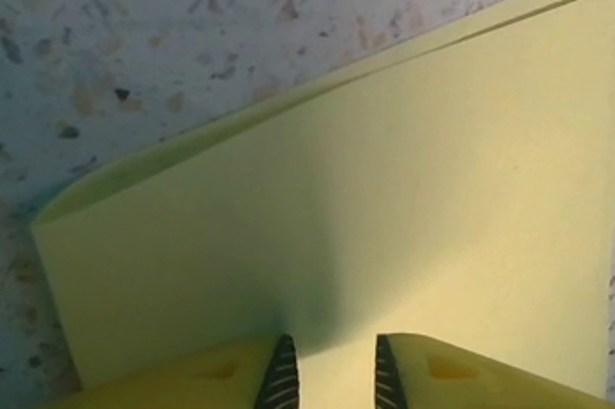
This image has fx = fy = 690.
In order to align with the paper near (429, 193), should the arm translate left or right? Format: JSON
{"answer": "right"}
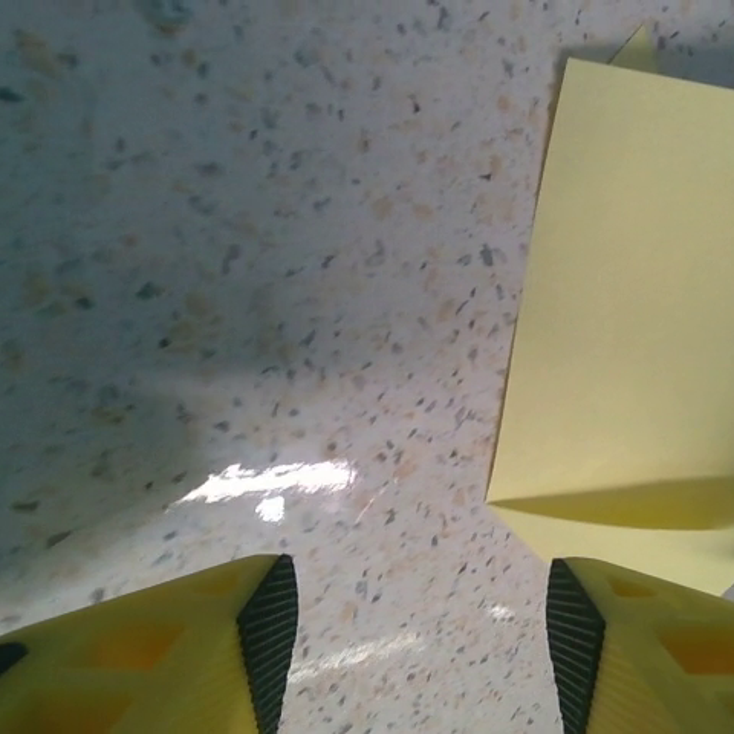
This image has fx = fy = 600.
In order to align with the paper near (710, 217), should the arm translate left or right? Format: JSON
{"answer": "right"}
